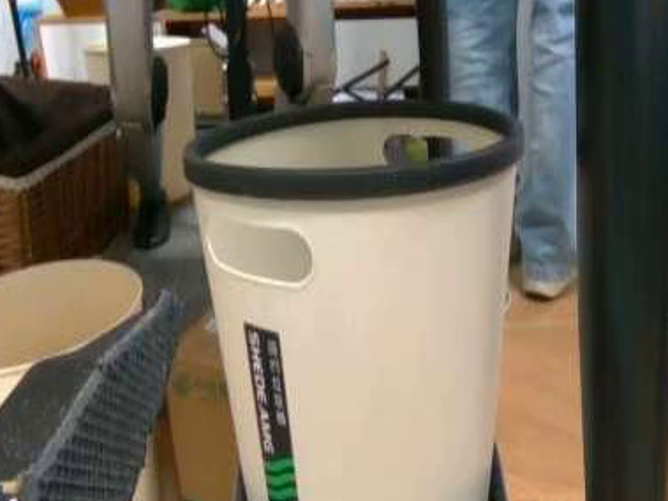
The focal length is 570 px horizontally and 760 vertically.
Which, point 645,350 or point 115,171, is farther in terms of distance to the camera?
point 115,171

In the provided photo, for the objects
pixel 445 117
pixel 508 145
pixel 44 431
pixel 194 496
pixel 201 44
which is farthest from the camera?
pixel 201 44

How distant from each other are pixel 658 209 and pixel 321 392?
0.18 m

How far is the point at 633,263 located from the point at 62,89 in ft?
4.11

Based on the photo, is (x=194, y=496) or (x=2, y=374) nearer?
(x=2, y=374)

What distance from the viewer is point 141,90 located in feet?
3.19

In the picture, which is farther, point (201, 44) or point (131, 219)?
point (201, 44)

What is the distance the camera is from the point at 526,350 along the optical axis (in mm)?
999

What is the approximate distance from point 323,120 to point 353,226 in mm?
207

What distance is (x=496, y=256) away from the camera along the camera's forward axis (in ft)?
1.10

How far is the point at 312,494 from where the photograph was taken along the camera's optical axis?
1.142 feet

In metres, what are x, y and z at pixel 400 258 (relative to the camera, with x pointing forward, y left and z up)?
(0.296, -0.035, -0.003)

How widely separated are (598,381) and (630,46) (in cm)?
11.4

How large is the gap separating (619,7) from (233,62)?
162.9 cm

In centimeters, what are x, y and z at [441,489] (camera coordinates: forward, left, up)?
(34.8, -6.8, -11.2)

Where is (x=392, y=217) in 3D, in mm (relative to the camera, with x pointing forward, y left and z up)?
(289, -30, 12)

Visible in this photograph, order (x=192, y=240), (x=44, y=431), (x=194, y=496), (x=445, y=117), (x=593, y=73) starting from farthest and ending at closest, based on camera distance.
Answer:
(x=192, y=240) → (x=194, y=496) → (x=445, y=117) → (x=593, y=73) → (x=44, y=431)

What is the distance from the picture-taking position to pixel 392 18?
213.7cm

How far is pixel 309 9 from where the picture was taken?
92.3 cm

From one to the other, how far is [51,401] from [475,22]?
1163mm

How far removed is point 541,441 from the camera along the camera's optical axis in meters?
0.81

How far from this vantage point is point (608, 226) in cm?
24.6

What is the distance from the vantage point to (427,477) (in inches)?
13.43
